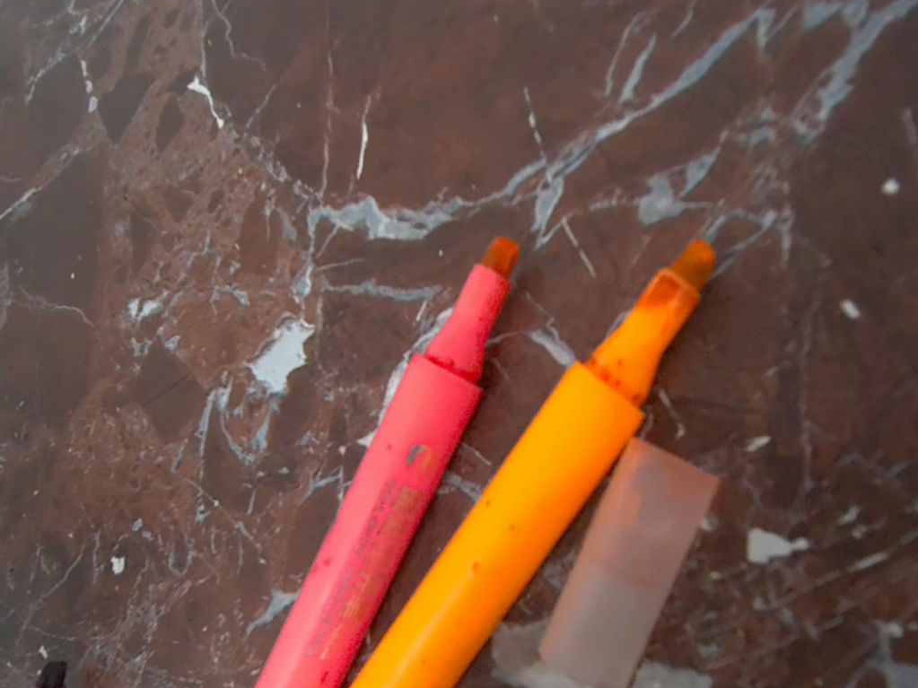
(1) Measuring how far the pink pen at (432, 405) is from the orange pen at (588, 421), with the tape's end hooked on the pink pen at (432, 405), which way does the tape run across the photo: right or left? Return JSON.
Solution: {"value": "right"}
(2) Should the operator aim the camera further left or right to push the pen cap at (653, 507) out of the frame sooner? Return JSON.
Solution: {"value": "left"}
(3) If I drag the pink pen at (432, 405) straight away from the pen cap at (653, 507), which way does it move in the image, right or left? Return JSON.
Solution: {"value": "left"}
